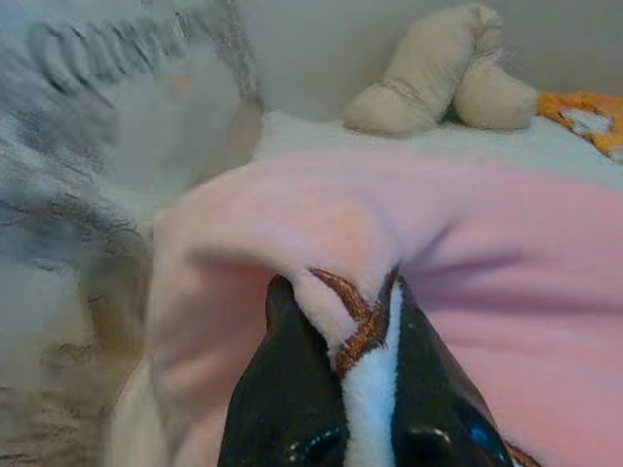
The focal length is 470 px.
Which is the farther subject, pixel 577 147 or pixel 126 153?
pixel 577 147

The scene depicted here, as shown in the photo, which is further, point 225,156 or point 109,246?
point 225,156

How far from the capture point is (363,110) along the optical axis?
109.3 centimetres

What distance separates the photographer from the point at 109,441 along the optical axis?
0.371m

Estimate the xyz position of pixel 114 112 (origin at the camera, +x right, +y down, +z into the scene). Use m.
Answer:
(-0.203, -0.125, 0.484)

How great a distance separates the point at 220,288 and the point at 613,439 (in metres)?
0.086

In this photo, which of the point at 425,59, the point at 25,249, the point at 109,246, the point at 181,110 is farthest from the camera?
the point at 425,59

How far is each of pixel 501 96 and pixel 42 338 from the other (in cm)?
105.2

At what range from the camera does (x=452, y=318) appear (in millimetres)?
117

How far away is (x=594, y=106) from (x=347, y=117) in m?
0.638

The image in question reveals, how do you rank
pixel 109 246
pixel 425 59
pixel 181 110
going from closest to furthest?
1. pixel 109 246
2. pixel 181 110
3. pixel 425 59

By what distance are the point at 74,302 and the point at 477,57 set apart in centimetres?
103.7

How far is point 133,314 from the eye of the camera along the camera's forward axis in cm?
45.6

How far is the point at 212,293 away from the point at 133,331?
371mm

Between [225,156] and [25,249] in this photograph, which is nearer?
[25,249]

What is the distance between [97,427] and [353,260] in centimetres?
37.1

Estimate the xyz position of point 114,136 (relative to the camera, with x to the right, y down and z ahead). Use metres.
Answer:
(-0.200, -0.098, 0.477)

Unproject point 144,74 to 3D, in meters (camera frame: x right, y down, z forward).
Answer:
(-0.205, -0.196, 0.579)

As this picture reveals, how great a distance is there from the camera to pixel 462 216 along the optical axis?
0.412ft

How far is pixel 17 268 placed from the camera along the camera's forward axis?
1.010 ft

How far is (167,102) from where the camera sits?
0.639m

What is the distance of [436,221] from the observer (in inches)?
4.63

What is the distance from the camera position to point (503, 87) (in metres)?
1.086
